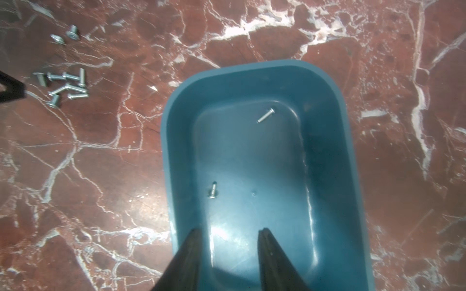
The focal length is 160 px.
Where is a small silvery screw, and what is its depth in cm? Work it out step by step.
Pixel: (270, 111)
Edge pixels: (257, 121), (273, 109)
Apparent size = √((273 − 257)² + (121 − 109)²) = 20 px
Real size ≈ 2.5 cm
Distance = focal length × real size / apparent size = 160 × 2.5 / 20 = 20.0 cm
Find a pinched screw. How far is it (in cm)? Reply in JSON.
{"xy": [54, 103], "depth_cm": 20.7}
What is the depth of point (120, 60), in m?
0.215
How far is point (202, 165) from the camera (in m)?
0.205
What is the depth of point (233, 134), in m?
0.207
